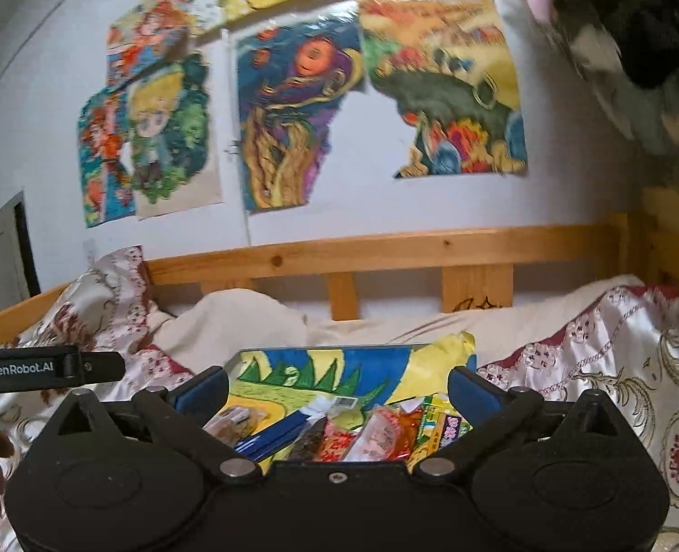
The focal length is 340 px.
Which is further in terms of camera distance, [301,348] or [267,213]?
[267,213]

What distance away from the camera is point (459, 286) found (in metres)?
0.51

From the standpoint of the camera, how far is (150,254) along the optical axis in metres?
0.73

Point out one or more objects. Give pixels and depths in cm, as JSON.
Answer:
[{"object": "snacks", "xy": [380, 438], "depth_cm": 30.5}, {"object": "painted board", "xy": [289, 374], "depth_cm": 48.0}, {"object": "bed", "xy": [562, 337], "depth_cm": 35.9}]

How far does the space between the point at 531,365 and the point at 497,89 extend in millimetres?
443

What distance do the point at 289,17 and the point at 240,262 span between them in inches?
19.41

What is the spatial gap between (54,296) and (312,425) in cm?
58.6

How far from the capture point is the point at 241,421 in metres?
0.37

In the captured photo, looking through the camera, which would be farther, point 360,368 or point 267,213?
point 267,213

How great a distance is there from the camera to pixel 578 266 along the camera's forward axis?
464 mm

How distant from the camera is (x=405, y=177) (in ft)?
1.83

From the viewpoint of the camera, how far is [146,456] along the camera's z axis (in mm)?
51

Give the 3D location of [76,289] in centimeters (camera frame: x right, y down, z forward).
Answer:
(-45.9, 1.9, 46.6)

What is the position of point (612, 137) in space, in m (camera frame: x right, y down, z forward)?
(0.490, -0.254, 0.429)

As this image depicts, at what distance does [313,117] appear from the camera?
56.5cm

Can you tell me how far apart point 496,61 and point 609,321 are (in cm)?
44.9

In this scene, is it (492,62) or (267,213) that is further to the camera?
(267,213)

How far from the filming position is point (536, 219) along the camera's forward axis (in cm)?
51.5
